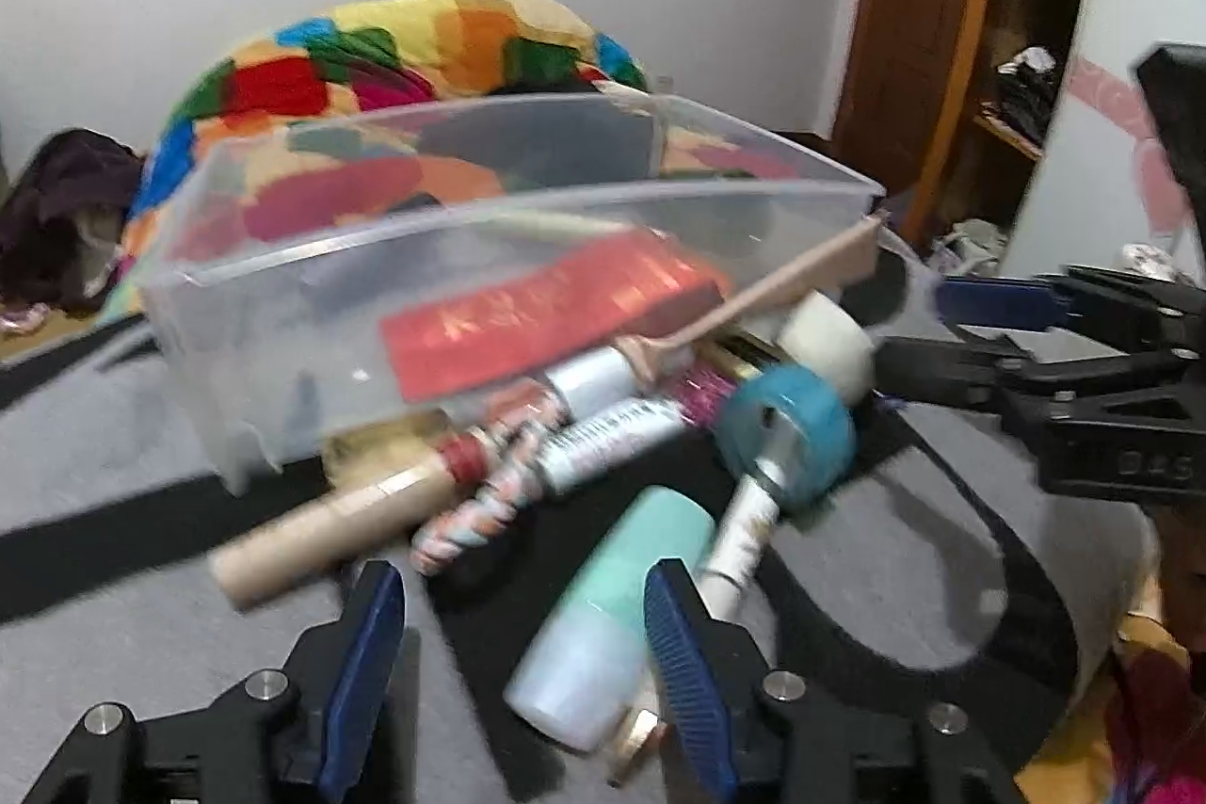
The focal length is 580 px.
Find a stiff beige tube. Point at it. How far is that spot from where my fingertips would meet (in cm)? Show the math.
Where the fingertips would meet: at (523, 578), depth ≈ 13.1 cm
Stiff beige tube: at (332, 527), depth ≈ 14.1 cm
Forward = object depth - fingertip depth = 14.1 - 13.1 = 1.0 cm
Right of the fingertips ≈ -4.9 cm
Down from the fingertips ≈ -0.9 cm
Total distance = √(forward² + right² + down²) = √(1.0² + (-4.9)² + (-0.9)²) = 5.1 cm
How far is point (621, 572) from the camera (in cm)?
13.2
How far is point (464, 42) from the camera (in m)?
0.753
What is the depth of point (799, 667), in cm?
12.3
